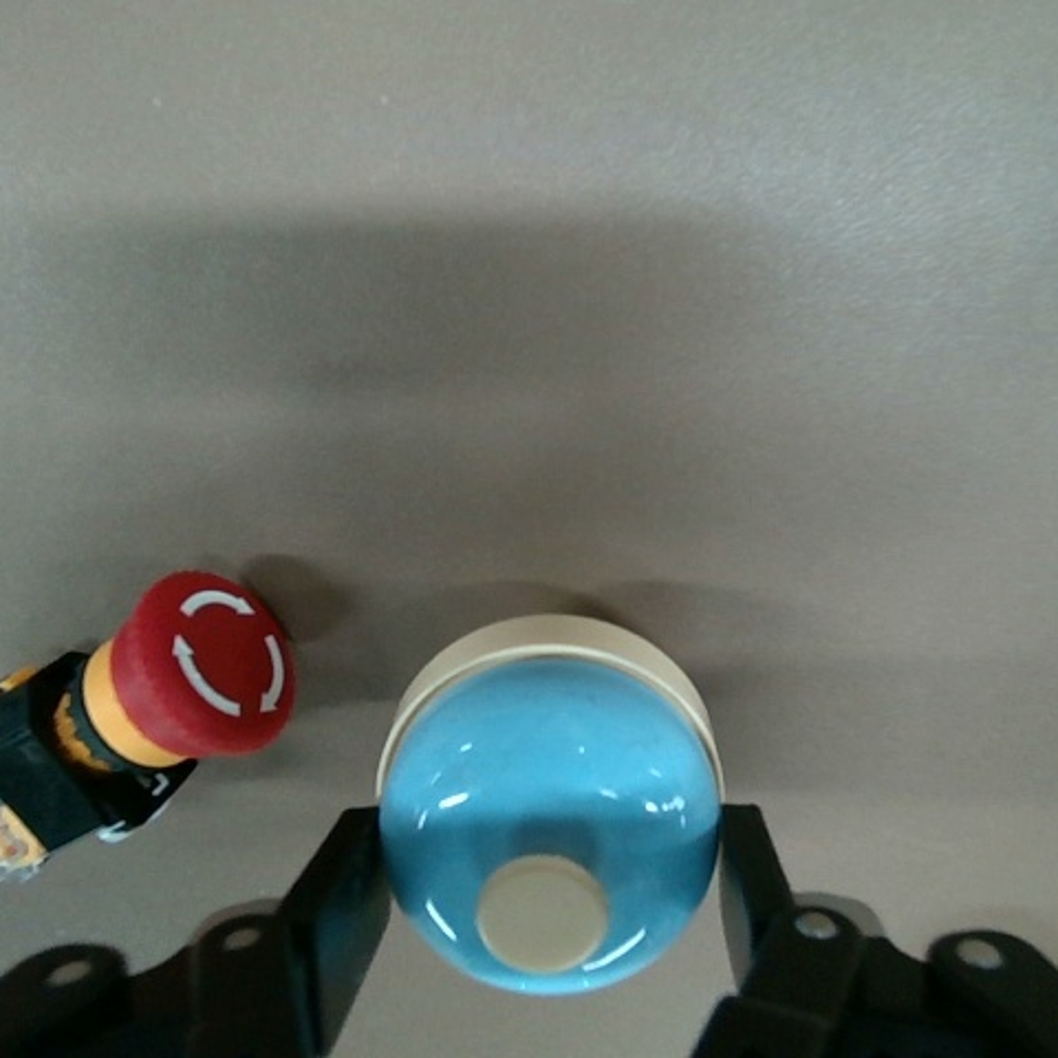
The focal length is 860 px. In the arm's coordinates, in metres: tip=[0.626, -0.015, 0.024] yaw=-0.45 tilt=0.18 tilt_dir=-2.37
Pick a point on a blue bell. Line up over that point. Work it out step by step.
Blue bell: at (552, 829)
Spot straight below the gripper: (550, 843)
Offset right in the picture ≈ 0.005 m
Offset up in the picture ≈ 0.027 m
Picture right, in the arm's axes = (cos(yaw), sin(yaw)) = (cos(-0.45), sin(-0.45)) = (0.900, -0.435)
Picture up, in the arm's axes = (-sin(yaw), cos(yaw)) = (0.435, 0.900)
Move = offset right × picture right + offset up × picture up = 0.005 × (0.900, -0.435) + 0.027 × (0.435, 0.900) = (0.016, 0.022) m
New position = tip + move = (0.626, -0.015) + (0.016, 0.022) = (0.642, 0.007) m
Length of the move = √(0.016² + 0.022²) = 0.027 m
Lined up to begin with (within 0.02 m)? 0.027 ≥ 0.02, so no
